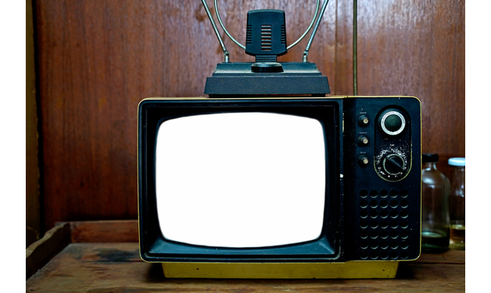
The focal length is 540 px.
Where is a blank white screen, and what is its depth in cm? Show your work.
Location: (241, 179)
Endpoints: (156, 180), (325, 179)
Apparent size = √((325 − 156)² + (180 − 179)²) = 169 px
Actual size ≈ 24.6 cm
Distance from the camera = focal length × actual size / apparent size = 540 × 24.6 / 169 = 78.6 cm
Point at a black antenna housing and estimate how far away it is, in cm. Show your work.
Location: (266, 64)
Endpoints: (218, 64), (327, 77)
Apparent size = √((327 − 218)² + (77 − 64)²) = 110 px
Actual size ≈ 16.1 cm
Distance from the camera = focal length × actual size / apparent size = 540 × 16.1 / 110 = 79.0 cm
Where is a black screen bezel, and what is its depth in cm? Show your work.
Location: (238, 255)
Endpoints: (138, 182), (338, 182)
Apparent size = 338 − 138 = 200 px
Actual size ≈ 29.0 cm
Distance from the camera = focal length × actual size / apparent size = 540 × 29.0 / 200 = 78.3 cm
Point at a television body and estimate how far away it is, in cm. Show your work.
Location: (280, 186)
Endpoints: (140, 186), (420, 186)
Apparent size = 420 − 140 = 280 px
Actual size ≈ 40.9 cm
Distance from the camera = focal length × actual size / apparent size = 540 × 40.9 / 280 = 78.9 cm
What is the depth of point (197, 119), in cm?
78.7
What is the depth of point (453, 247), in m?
0.961
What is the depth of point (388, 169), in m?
0.779
